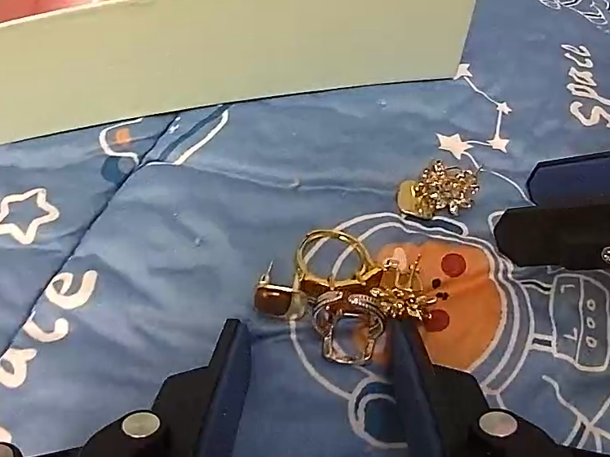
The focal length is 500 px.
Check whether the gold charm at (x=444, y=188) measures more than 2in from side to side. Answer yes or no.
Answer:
No
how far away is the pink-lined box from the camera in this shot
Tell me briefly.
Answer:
Somewhere near 5.7in.
